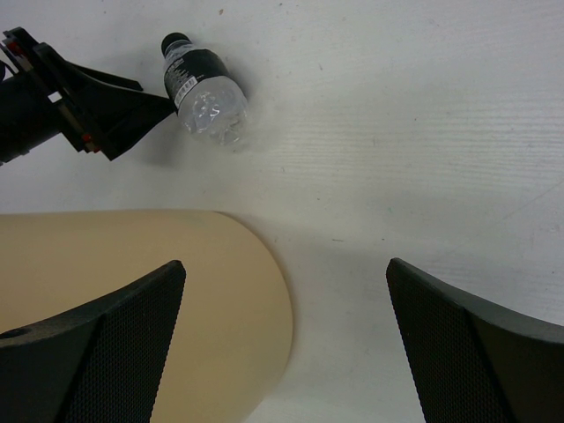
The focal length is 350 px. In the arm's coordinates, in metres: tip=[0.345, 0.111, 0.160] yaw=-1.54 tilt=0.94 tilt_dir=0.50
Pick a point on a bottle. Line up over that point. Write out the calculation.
Bottle: at (210, 103)
Spot straight below the gripper: (387, 227)
Offset right in the image ≈ -0.133 m
Offset up in the image ≈ 0.103 m
Image right, in the arm's axes = (cos(yaw), sin(yaw)) = (cos(-1.54), sin(-1.54)) = (0.031, -1.000)
Image up, in the arm's axes = (-sin(yaw), cos(yaw)) = (1.000, 0.031)
Move = offset right × image right + offset up × image up = -0.133 × (0.031, -1.000) + 0.103 × (1.000, 0.031) = (0.099, 0.136) m
New position = tip + move = (0.345, 0.111) + (0.099, 0.136) = (0.444, 0.247) m
Length of the move = √(0.099² + 0.136²) = 0.168 m
Lined up before moving (within 0.02 m)? 0.168 ≥ 0.02, so no
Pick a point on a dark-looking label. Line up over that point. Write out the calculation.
Dark-looking label: at (198, 65)
Spot straight below the gripper: (387, 227)
Offset right in the image ≈ -0.143 m
Offset up in the image ≈ 0.135 m
Image right, in the arm's axes = (cos(yaw), sin(yaw)) = (cos(-1.54), sin(-1.54)) = (0.031, -1.000)
Image up, in the arm's axes = (-sin(yaw), cos(yaw)) = (1.000, 0.031)
Move = offset right × image right + offset up × image up = -0.143 × (0.031, -1.000) + 0.135 × (1.000, 0.031) = (0.131, 0.147) m
New position = tip + move = (0.345, 0.111) + (0.131, 0.147) = (0.476, 0.258) m
Length of the move = √(0.131² + 0.147²) = 0.197 m
Lined up before moving (within 0.02 m)? 0.197 ≥ 0.02, so no
